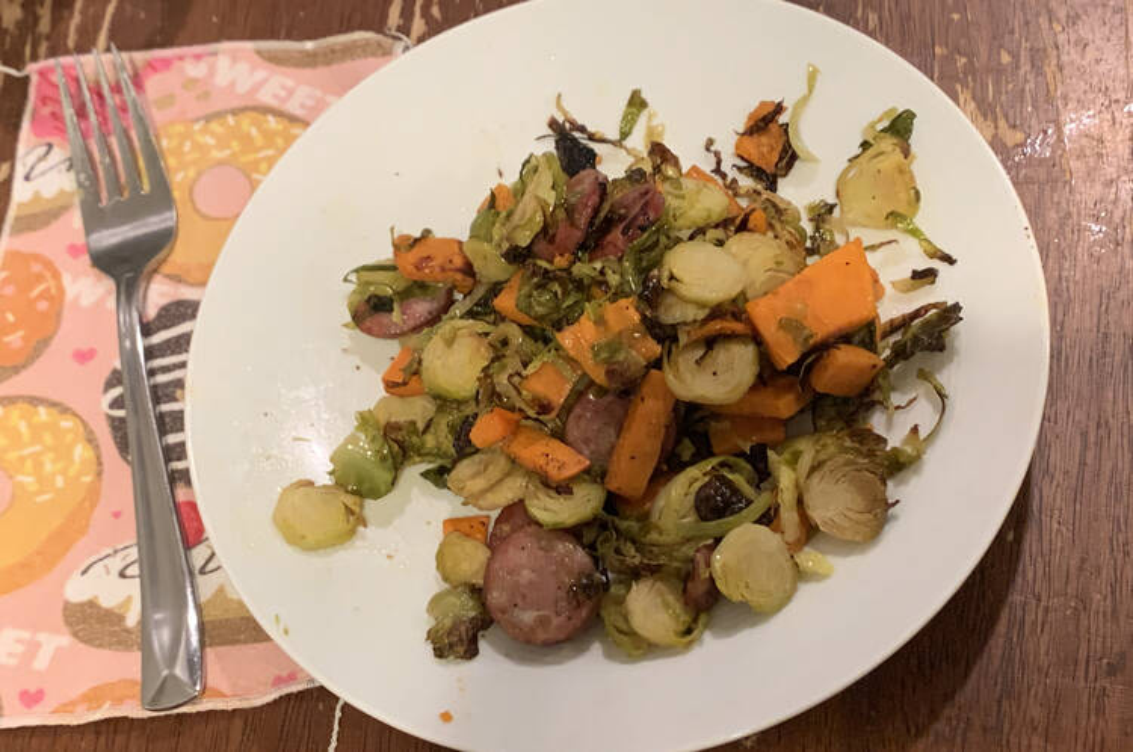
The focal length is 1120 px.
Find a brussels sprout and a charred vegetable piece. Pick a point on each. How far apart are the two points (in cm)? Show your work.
Brussels sprout: pixel (712, 370), depth ≈ 29.4 cm
Charred vegetable piece: pixel (456, 622), depth ≈ 31.1 cm
Gap across the image ≈ 9.8 cm
Depth gap = 31.1 - 29.4 = 1.7 cm
Total distance = √(gap across the image² + depth gap²) = √(9.8² + 1.7²) = 9.9 cm
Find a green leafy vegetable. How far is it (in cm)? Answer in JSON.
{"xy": [798, 117], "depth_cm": 33.7}
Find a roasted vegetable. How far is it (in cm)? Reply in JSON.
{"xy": [816, 304], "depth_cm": 29.5}
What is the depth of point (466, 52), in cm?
36.7
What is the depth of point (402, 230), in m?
0.36
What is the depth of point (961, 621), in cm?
32.5
